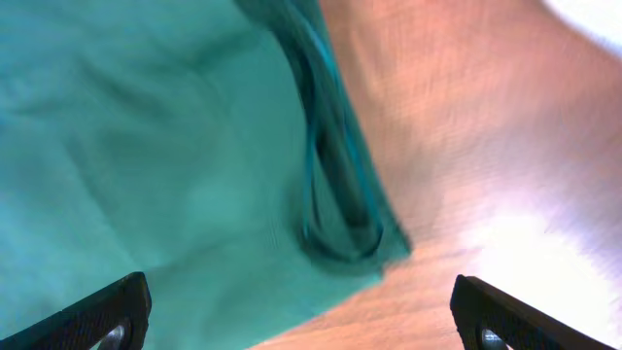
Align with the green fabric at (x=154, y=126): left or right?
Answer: Left
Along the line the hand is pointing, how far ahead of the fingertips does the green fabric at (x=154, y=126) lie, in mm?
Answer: 87 mm
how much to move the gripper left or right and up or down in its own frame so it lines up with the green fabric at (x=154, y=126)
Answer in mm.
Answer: Left by 81 mm; up by 26 mm
